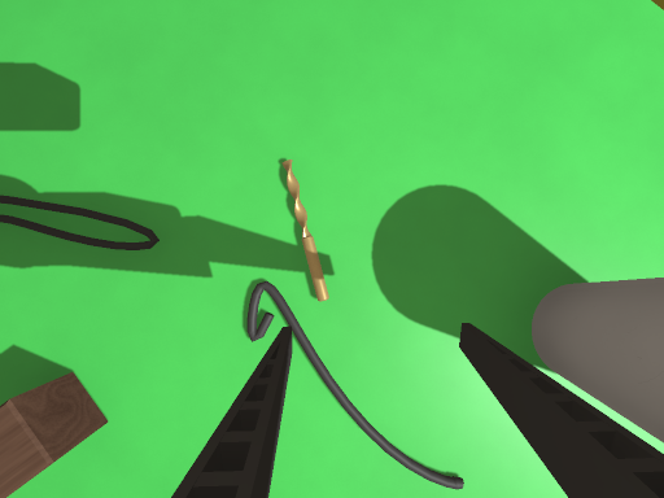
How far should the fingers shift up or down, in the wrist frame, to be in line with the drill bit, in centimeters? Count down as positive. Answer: -3
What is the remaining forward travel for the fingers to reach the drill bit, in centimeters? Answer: 6
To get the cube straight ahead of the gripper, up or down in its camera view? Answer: down
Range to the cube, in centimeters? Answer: 13
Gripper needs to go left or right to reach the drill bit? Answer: left
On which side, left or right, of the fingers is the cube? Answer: left
